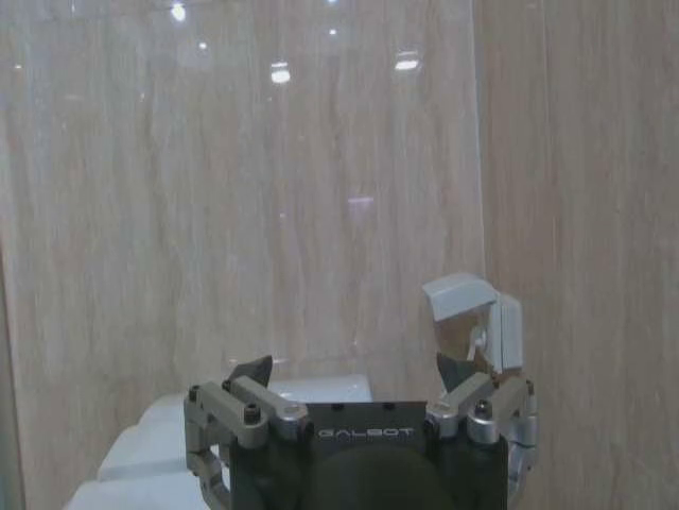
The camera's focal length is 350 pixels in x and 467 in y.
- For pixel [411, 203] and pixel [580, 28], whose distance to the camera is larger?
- pixel [411, 203]
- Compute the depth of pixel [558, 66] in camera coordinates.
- 45.3cm
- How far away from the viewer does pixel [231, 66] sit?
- 72.2cm
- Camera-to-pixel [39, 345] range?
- 75.4cm
